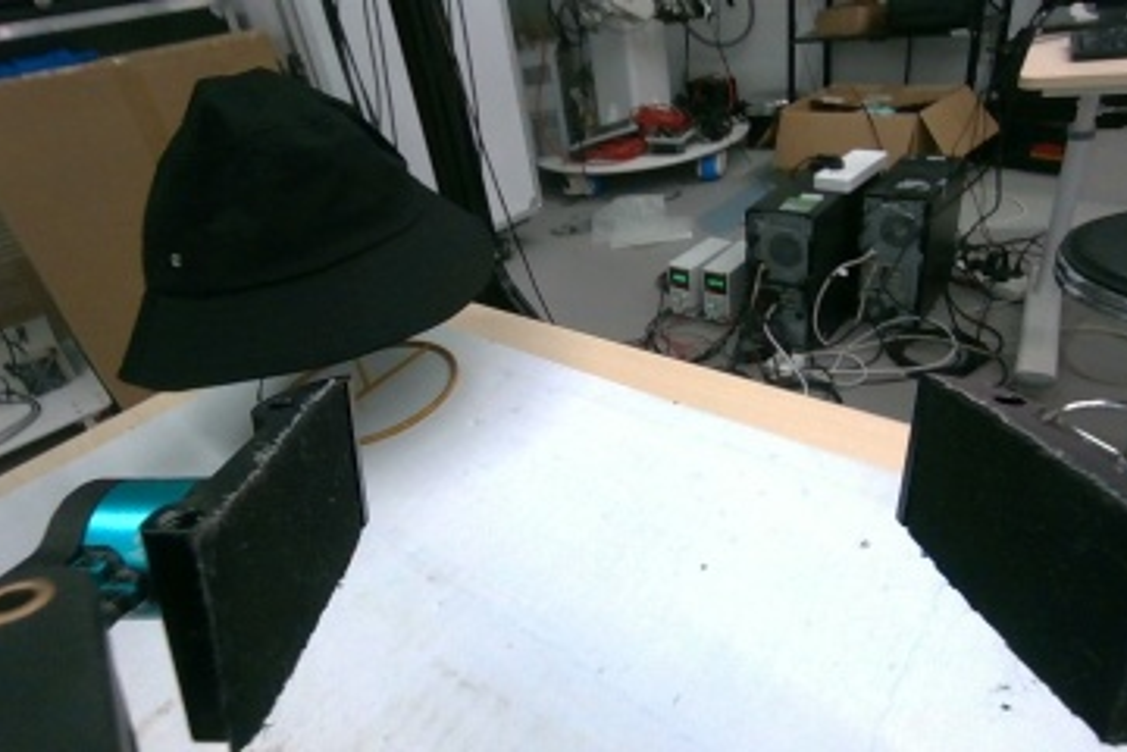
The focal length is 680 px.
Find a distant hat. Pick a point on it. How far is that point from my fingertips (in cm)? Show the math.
Where the fingertips would meet: at (614, 414), depth ~ 11.2 cm
Distant hat: at (295, 220), depth ~ 42.6 cm
Ahead = object depth - fingertip depth = 42.6 - 11.2 = 31.4 cm
Right of the fingertips ~ -17.5 cm
Down from the fingertips ~ -10.3 cm
Straight-line distance = sqrt(ahead**2 + right**2 + down**2) = sqrt(31.4**2 + (-17.5)**2 + (-10.3)**2) = 37.4 cm
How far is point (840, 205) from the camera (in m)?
1.554
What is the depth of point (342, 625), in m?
0.372
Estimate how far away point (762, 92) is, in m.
3.294
